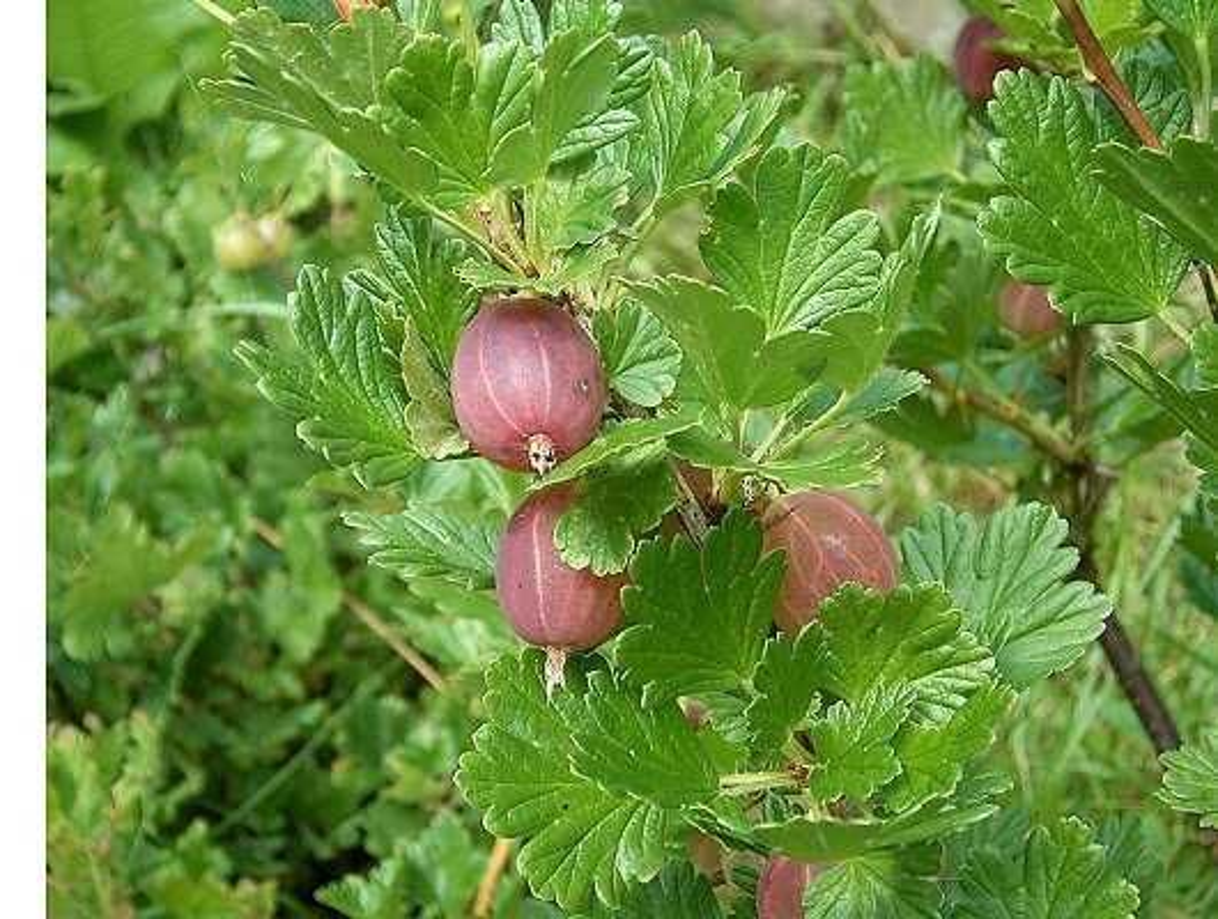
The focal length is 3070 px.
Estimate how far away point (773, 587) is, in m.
0.383
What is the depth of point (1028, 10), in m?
0.438
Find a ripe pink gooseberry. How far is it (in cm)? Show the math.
Position in the image: (552, 584)
Endpoints: (525, 502), (559, 683)
Size in the image = √((559 - 525)² + (683 - 502)²) = 184 px
True size ≈ 2.3 cm
Distance = focal length · true size / size in the image = 3070 · 2.3 / 184 = 38.4 cm
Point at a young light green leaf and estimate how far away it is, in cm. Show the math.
Position in the image: (1069, 210)
Endpoints: (998, 79), (1131, 320)
Size in the image = √((1131 - 998)² + (320 - 79)²) = 275 px
True size ≈ 3.7 cm
Distance = focal length · true size / size in the image = 3070 · 3.7 / 275 = 41.3 cm
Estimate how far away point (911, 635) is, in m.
0.378
